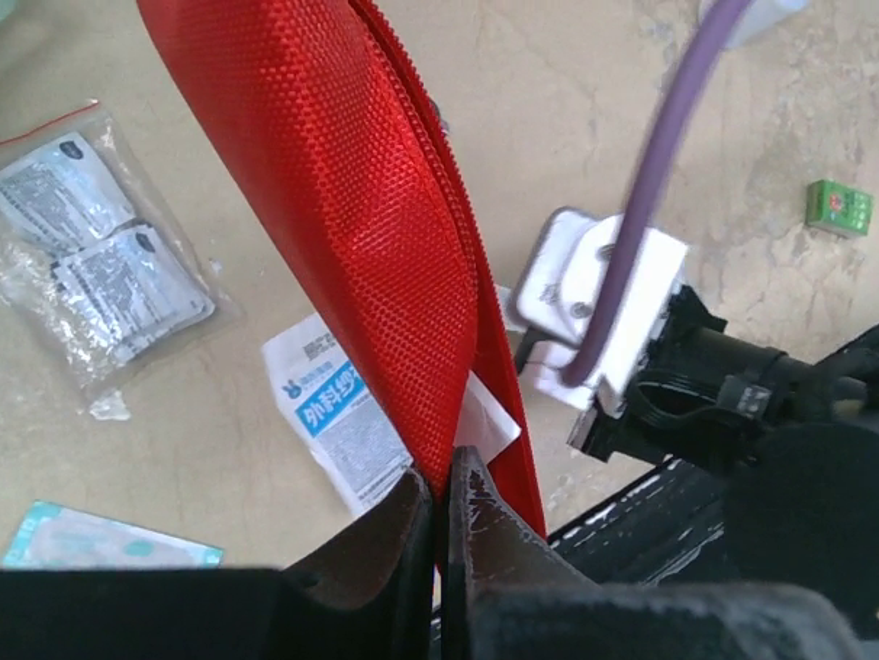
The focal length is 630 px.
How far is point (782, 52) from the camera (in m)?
0.50
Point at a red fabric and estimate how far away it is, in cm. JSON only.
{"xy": [293, 73], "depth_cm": 8.4}
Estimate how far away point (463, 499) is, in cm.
10.9
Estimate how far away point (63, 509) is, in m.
0.29
